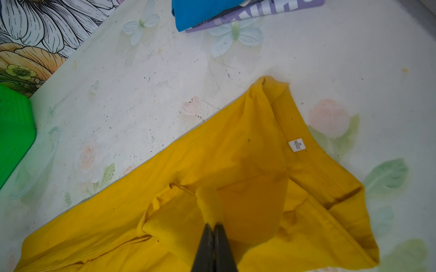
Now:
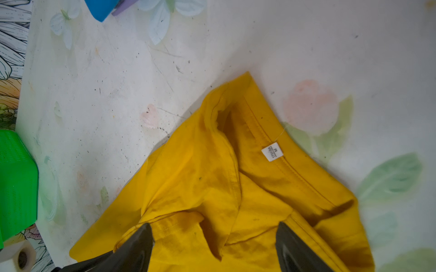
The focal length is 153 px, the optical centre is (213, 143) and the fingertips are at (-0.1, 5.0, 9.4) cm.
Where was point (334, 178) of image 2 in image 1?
[346, 170]
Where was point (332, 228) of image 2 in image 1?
[342, 213]
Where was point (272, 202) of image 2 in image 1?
[292, 187]
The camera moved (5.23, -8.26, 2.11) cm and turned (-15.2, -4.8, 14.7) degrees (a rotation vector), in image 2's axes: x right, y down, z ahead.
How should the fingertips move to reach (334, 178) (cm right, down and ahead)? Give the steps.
Match in image 1: (346, 170)
Lens distortion: small
Corrected for the turn = (346, 170) rotated by (15.2, 4.8, -14.7) degrees = (371, 90)
Shift in y = 90 - 178 = -88 px
Pixels from centre = 90 - 143 = -53 px
Depth = (focal length * move down - pixels from centre * move ahead) / shift = (153 * (-8.26) - (-53) * 2.11) / (-88) = (-1263.78 - (-111.83)) / (-88) = -1151.95 / (-88) = 13.1 cm
Right of the camera ≈ 10.4 cm
Down from the camera ≈ 2.8 cm
Offset = (right, down, depth) - fingertips = (10.4, 2.8, 13.1) - (-0.1, 5.0, 9.4) = (10.5, -2.2, 3.7) cm
Would closing now pinch that exact spot? no
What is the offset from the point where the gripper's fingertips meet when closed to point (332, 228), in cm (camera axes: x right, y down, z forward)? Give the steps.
Match in image 1: (342, 213)
Lens distortion: small
Corrected for the turn = (342, 213) rotated by (15.2, 4.8, -14.7) degrees = (366, 136)
Shift in y = 136 - 228 = -92 px
Pixels from centre = 136 - 143 = -7 px
Depth = (focal length * move down - pixels from centre * move ahead) / shift = (153 * (-8.26) - (-7) * 2.11) / (-92) = (-1263.78 - (-14.77)) / (-92) = -1249.01 / (-92) = 13.6 cm
Right of the camera ≈ 10.6 cm
Down from the camera ≈ 7.1 cm
Offset = (right, down, depth) - fingertips = (10.6, 7.1, 13.6) - (-0.1, 5.0, 9.4) = (10.7, 2.1, 4.2) cm
Would closing now pinch that exact spot? no
